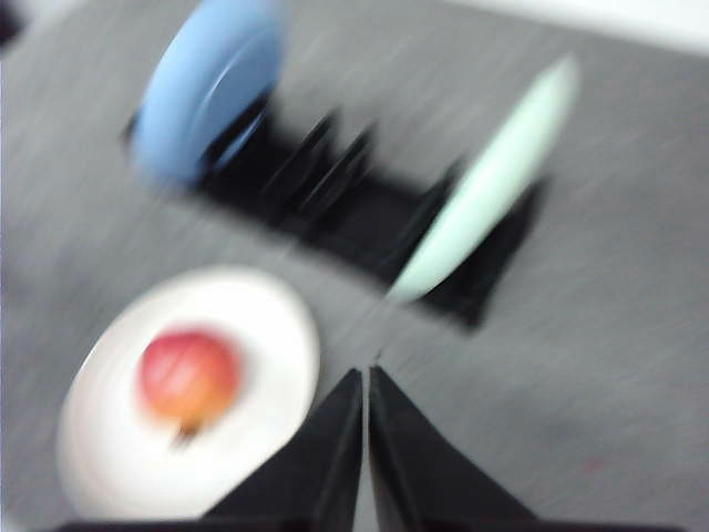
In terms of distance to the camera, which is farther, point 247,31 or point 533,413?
point 247,31

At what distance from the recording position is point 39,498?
39.5 centimetres

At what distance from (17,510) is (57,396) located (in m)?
0.094

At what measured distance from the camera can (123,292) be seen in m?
0.505

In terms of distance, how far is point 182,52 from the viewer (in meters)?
0.399

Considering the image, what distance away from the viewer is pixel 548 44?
67.5 centimetres

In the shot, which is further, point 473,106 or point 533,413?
point 473,106

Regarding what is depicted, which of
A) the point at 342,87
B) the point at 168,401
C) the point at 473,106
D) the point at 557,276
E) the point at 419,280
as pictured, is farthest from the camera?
the point at 342,87

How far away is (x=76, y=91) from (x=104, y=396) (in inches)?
19.23

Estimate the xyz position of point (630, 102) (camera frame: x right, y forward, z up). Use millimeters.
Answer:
(317, 600, 193)

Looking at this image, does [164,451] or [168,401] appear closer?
[168,401]

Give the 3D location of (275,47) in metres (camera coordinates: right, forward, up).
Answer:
(-0.085, 0.483, 0.208)

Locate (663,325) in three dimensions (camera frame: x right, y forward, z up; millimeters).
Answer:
(258, 434, -52)

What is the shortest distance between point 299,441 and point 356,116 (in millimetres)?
585

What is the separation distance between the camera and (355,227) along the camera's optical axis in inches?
20.35

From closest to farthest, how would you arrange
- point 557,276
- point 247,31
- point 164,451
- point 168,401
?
point 168,401
point 164,451
point 247,31
point 557,276

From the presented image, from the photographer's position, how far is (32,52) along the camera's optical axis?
779 millimetres

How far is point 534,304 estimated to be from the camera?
45.7 cm

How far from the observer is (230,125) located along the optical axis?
20.18 inches

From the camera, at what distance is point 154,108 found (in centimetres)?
41.2

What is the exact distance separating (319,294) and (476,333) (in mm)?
152

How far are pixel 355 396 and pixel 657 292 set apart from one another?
43.6 centimetres
